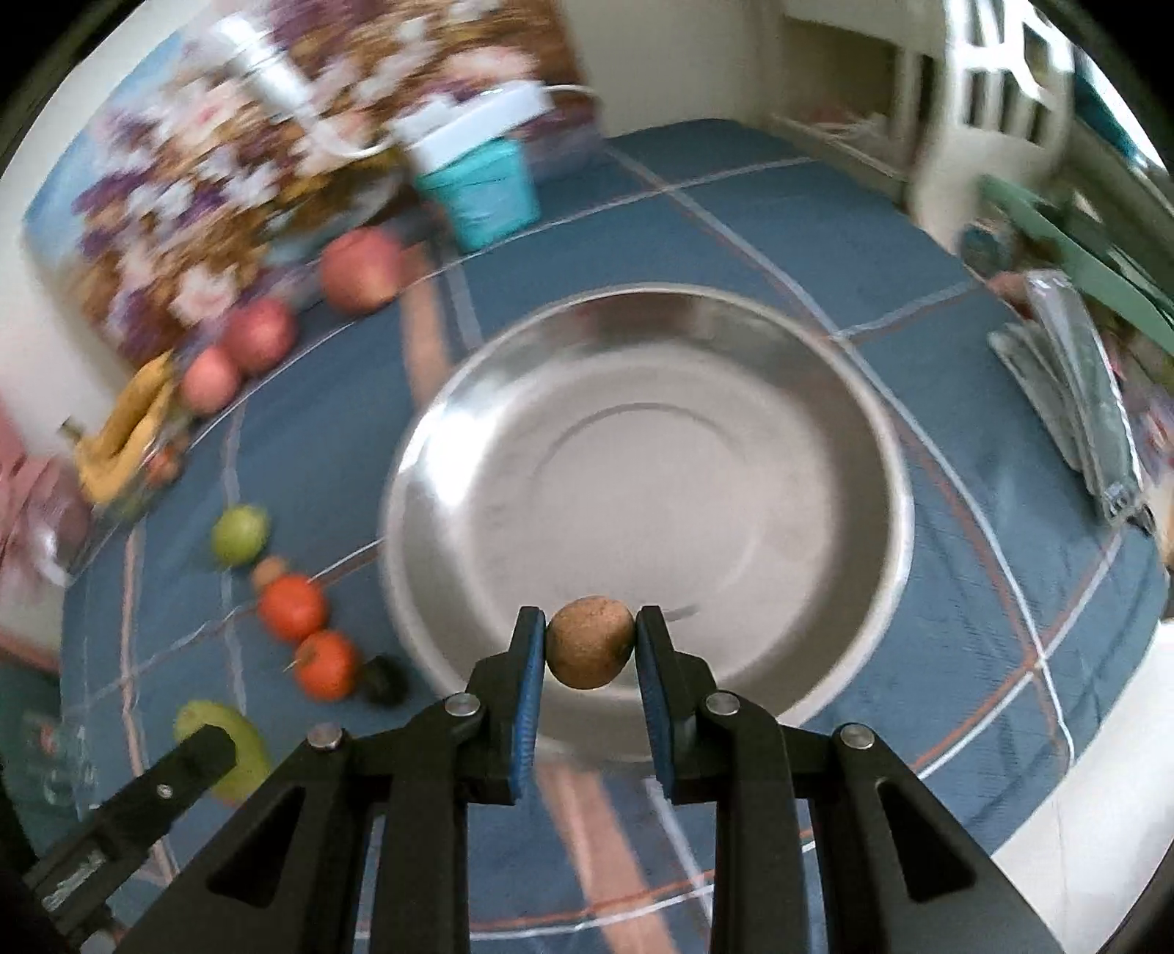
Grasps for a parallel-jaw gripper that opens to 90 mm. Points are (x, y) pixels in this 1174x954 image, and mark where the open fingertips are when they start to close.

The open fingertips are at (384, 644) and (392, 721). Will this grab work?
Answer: Yes

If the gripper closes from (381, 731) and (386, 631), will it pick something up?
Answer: Yes

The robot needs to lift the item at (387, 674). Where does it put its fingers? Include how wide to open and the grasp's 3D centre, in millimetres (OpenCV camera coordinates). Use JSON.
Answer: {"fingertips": [[387, 617], [400, 749]], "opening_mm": 66, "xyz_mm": [-93, 85, 190]}

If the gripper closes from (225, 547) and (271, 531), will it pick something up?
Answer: Yes

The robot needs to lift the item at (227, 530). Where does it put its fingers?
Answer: [[219, 577], [277, 498]]

